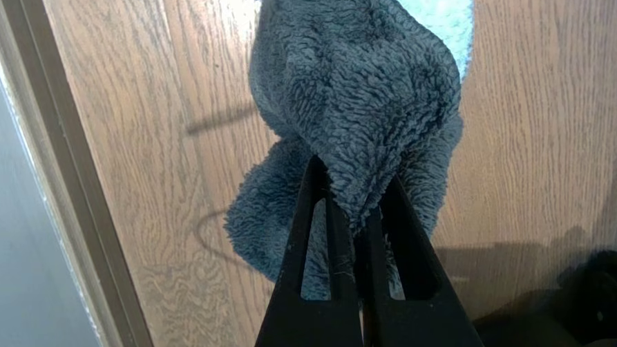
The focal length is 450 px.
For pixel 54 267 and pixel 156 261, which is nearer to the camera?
pixel 54 267

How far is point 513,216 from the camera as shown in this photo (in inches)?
21.11

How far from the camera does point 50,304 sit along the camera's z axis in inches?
17.85

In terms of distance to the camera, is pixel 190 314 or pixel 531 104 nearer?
pixel 531 104

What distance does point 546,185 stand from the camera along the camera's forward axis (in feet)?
1.706

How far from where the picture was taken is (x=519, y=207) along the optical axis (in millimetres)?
531

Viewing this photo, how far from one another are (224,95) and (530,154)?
345 millimetres

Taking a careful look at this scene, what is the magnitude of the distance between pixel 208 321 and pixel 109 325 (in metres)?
0.126

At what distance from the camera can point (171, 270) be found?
0.574m

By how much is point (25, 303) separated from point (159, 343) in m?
0.235

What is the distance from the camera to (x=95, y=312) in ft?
1.675

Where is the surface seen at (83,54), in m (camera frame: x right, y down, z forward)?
(-0.233, -0.123, 0.474)

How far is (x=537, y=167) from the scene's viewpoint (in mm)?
511

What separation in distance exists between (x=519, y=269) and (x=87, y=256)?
0.515 metres

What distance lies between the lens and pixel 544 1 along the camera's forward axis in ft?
1.456

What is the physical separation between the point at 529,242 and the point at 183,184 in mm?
422

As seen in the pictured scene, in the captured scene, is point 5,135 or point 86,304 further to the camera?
point 86,304

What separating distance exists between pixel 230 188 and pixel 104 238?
161mm

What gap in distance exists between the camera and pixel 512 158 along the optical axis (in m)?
0.508

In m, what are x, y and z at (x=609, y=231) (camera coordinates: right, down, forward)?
(0.362, 0.070, 0.540)

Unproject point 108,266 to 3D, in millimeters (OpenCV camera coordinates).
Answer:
(-236, 110, 535)
